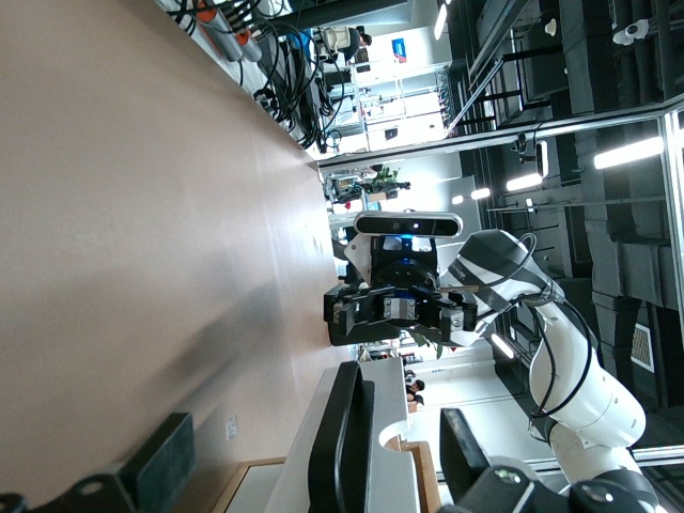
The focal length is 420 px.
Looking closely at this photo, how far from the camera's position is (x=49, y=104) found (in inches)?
10.41

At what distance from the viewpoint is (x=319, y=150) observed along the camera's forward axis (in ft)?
4.49

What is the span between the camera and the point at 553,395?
646 millimetres

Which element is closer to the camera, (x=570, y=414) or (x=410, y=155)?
(x=570, y=414)

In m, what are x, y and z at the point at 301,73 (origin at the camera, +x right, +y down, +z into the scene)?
(-0.106, -0.460, 1.009)

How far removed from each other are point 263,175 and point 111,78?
41.8 cm

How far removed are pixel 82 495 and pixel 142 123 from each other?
34.6 centimetres

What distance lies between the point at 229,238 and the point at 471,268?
1.167 ft

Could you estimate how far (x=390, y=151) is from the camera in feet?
4.59

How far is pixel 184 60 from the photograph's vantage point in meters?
0.48

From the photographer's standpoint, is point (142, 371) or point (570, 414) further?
point (570, 414)

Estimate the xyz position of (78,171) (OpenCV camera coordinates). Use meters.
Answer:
(-0.183, -0.061, 0.281)

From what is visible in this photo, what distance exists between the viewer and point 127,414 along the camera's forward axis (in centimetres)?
29.3

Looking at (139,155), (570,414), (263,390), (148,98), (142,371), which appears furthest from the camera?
(570,414)

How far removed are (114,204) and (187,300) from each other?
12.3cm

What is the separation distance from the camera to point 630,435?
0.64 meters

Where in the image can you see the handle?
(343, 438)

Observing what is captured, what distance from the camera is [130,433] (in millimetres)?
293
